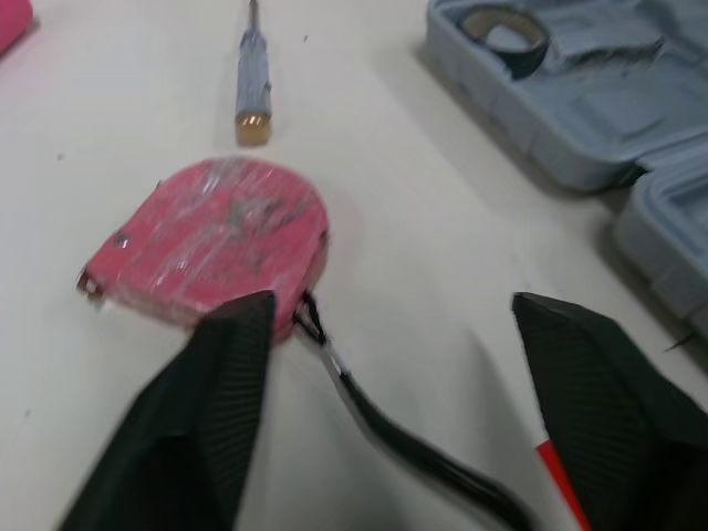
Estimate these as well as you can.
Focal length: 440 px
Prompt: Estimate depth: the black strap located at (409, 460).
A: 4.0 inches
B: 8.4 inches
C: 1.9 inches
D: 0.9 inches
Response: A

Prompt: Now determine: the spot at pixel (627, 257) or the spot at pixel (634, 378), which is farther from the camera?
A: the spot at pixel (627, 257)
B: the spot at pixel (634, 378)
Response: A

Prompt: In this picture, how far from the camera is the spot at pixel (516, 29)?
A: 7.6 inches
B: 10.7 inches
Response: A

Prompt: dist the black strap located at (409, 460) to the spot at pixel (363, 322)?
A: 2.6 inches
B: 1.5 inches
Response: B

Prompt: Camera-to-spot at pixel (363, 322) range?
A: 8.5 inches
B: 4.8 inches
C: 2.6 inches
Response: B

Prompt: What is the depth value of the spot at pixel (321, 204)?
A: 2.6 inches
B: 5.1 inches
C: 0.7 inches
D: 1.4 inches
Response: B

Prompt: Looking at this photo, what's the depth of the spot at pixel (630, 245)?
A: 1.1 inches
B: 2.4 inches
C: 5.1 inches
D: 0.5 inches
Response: C

